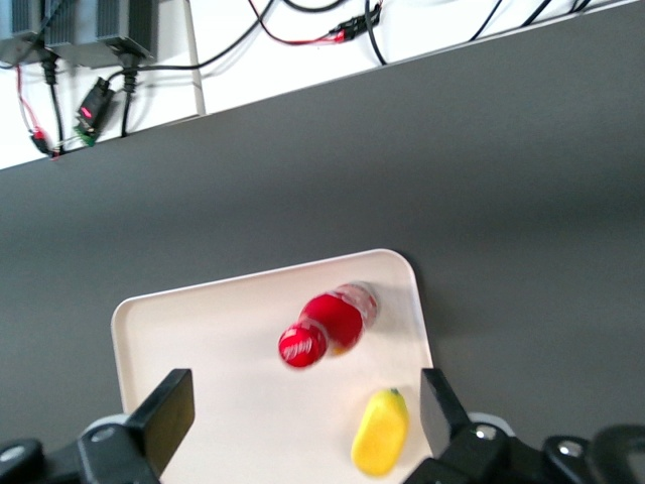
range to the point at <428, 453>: 15 in
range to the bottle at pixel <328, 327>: 12 in
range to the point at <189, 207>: 19 in
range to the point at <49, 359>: 20 in
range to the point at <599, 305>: 14 in
